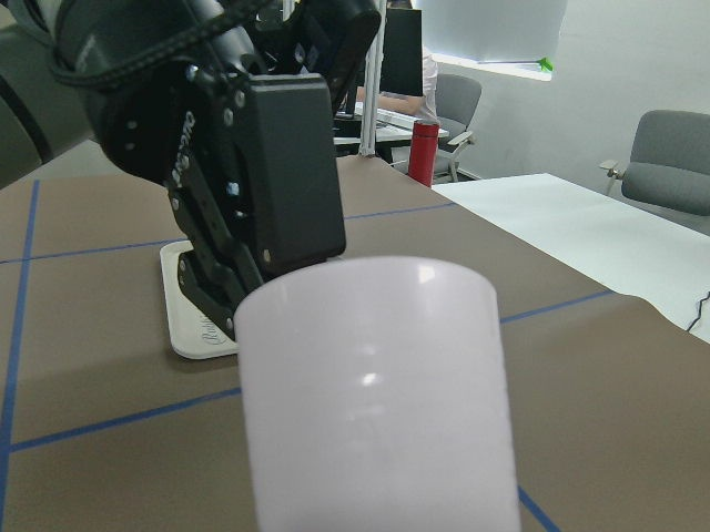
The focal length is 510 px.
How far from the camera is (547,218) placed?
4.412 ft

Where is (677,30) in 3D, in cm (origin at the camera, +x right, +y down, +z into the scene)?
(149.5, -109.1, 237.6)

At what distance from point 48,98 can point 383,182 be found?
0.95 meters

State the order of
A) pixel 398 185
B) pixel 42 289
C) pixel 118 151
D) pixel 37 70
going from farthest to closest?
pixel 398 185 > pixel 42 289 > pixel 37 70 > pixel 118 151

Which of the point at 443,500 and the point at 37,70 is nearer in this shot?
the point at 443,500

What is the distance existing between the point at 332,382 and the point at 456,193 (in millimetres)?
1408

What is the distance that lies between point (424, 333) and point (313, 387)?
0.098 ft

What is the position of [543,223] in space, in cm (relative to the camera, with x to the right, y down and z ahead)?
(48.0, -10.5, 131.9)

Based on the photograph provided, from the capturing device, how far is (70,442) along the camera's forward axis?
46.4cm

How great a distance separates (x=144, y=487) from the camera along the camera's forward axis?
42.7 centimetres

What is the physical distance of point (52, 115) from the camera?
30.0 centimetres

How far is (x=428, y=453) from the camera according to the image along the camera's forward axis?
4.73 inches

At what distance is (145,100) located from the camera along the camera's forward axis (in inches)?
7.96

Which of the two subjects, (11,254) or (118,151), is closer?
(118,151)

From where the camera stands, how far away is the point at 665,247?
1227 mm

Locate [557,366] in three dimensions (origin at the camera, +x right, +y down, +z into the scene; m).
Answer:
(0.239, 0.121, 0.610)

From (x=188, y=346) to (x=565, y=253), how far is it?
88.3 centimetres

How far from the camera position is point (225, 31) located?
0.18 meters

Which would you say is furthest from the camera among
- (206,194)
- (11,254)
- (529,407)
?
(11,254)

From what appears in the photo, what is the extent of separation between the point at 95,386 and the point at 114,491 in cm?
14.5

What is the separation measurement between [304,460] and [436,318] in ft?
0.15

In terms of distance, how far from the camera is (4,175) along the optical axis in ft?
1.00

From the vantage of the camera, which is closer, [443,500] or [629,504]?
[443,500]
